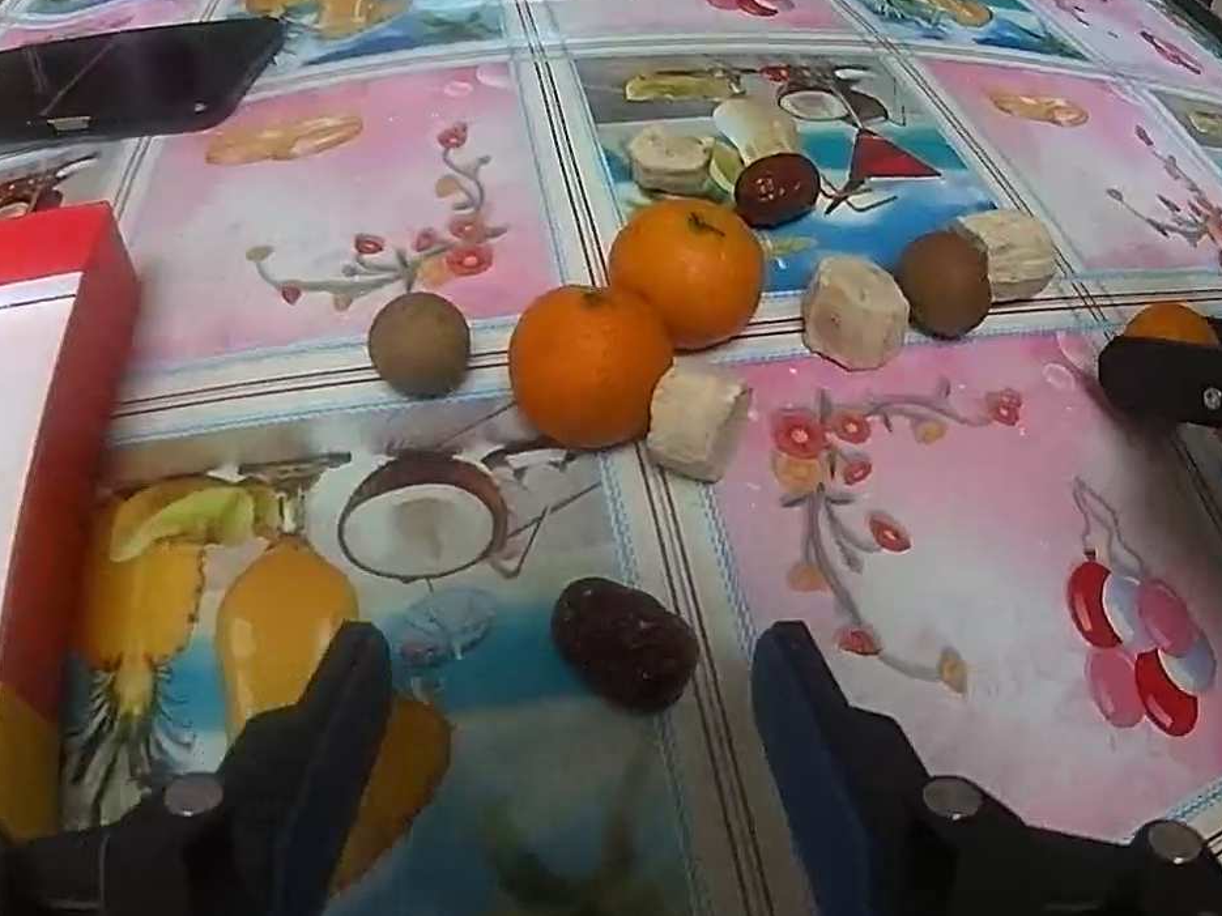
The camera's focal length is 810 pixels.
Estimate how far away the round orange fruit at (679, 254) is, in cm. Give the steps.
Real size: about 3.4 cm
Endpoints: (637, 212), (748, 321)
Apparent size = sqrt((748 - 637)^2 + (321 - 212)^2) = 156 px
Depth = focal length * real size / apparent size = 810 * 3.4 / 156 = 17.7 cm
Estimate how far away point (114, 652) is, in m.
0.139
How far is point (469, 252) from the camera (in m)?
0.208
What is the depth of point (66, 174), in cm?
24.1
